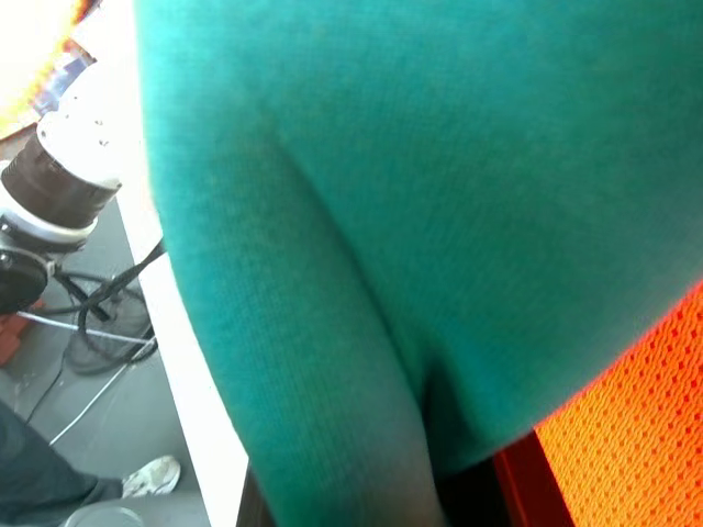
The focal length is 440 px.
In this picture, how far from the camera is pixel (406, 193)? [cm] 5.5
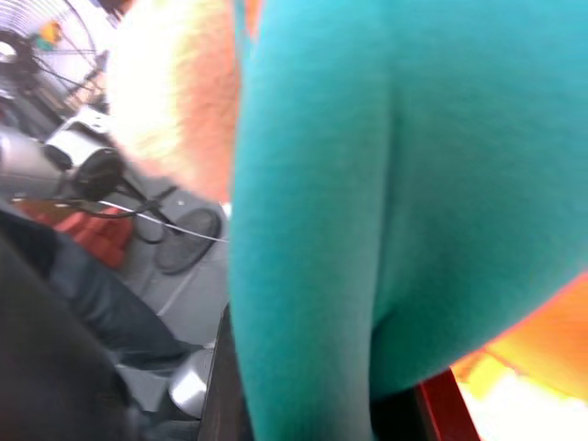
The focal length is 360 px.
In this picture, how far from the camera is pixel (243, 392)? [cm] 5.8
